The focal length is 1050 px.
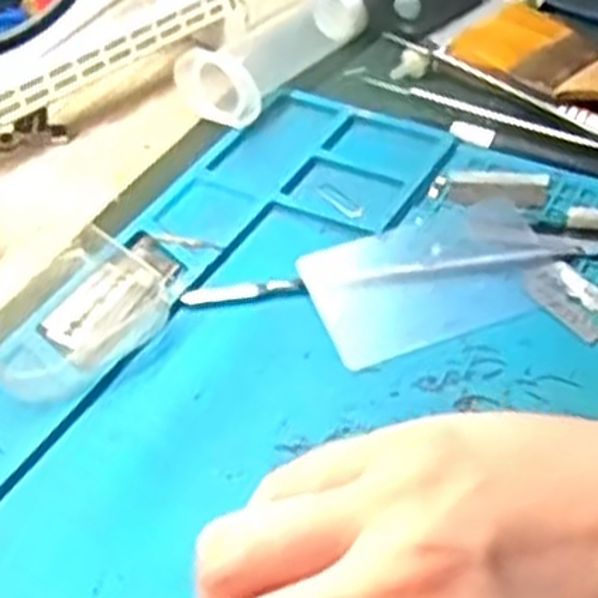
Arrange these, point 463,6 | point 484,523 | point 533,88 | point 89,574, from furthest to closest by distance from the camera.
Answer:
1. point 463,6
2. point 533,88
3. point 89,574
4. point 484,523

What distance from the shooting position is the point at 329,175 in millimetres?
424

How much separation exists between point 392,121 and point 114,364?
0.163 meters

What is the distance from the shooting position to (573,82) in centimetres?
43.2

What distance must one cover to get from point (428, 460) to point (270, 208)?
19.9 centimetres

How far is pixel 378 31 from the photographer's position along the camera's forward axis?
489 millimetres

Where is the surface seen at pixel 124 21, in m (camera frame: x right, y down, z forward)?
(-0.075, -0.122, 0.485)

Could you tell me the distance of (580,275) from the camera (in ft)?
1.198

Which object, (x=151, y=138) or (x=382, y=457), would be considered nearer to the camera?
(x=382, y=457)

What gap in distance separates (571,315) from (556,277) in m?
0.019

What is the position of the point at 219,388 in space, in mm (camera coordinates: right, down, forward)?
(-26, 30, 350)

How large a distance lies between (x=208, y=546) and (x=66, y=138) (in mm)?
278

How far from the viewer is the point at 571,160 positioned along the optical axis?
412 mm

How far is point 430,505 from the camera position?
0.217 meters

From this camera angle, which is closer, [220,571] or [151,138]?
[220,571]

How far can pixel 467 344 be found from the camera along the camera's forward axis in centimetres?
34.9

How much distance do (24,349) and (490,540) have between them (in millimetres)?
204

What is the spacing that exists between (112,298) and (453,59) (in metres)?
0.184

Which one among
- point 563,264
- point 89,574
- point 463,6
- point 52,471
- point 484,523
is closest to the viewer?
point 484,523

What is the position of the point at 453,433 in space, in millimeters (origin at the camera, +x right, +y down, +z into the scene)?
(35, 31, 235)

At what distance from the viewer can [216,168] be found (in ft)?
1.405

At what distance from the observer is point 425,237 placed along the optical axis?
15.33 inches

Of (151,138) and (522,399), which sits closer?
(522,399)
